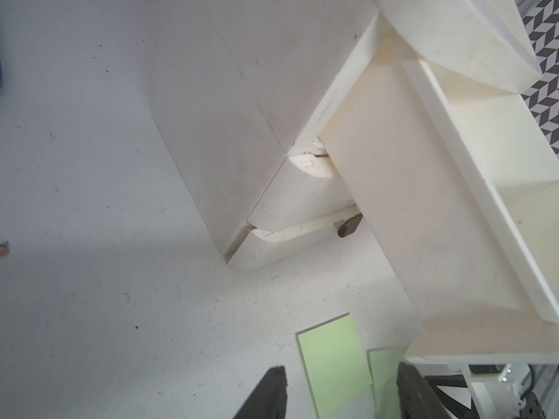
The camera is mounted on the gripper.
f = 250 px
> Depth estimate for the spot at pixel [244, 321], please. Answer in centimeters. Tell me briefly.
The depth is 25.3 centimeters.
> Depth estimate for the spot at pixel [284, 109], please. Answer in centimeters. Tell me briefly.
The depth is 14.3 centimeters.
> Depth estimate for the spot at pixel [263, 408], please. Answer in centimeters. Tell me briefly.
The depth is 6.8 centimeters.
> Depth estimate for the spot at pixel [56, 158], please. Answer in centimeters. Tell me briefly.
The depth is 25.5 centimeters.
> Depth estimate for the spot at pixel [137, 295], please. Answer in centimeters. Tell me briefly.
The depth is 23.2 centimeters.
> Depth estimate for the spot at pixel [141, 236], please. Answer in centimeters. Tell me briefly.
The depth is 25.2 centimeters.
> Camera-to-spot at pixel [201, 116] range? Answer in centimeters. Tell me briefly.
Its depth is about 22.1 centimeters.
